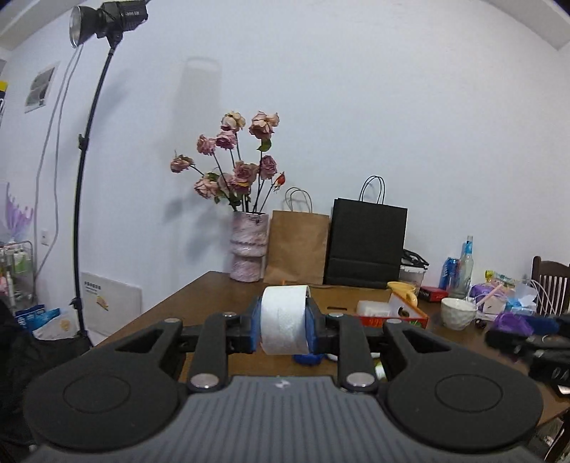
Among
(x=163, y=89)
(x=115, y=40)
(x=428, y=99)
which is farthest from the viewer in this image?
(x=163, y=89)

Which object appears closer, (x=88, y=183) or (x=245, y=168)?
(x=245, y=168)

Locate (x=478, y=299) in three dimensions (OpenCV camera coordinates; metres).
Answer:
(0.660, 0.210, 0.711)

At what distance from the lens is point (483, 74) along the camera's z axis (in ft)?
2.731

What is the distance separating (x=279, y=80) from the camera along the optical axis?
0.935m

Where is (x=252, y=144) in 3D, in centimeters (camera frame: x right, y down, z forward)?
(-12.2, -35.6, 96.9)

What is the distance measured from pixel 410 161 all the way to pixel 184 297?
0.920 metres

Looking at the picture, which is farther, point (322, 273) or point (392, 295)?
point (322, 273)

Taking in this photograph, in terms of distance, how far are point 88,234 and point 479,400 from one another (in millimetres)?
1458

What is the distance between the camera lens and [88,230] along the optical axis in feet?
3.511

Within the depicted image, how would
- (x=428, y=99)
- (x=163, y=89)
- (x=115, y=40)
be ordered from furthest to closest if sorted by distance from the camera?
(x=163, y=89), (x=428, y=99), (x=115, y=40)

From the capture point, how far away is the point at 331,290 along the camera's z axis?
732 mm

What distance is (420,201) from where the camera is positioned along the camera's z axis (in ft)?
3.055

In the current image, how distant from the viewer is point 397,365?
0.073m

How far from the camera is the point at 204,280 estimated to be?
86.3 centimetres

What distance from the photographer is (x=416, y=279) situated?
859 millimetres

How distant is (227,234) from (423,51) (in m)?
1.201

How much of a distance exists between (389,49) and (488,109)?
0.542m

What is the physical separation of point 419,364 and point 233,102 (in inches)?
43.11

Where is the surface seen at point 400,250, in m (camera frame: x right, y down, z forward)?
(0.394, 0.043, 0.846)

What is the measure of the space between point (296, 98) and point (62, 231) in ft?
4.514

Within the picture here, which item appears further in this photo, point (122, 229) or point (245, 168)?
point (122, 229)

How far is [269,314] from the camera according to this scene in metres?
0.130
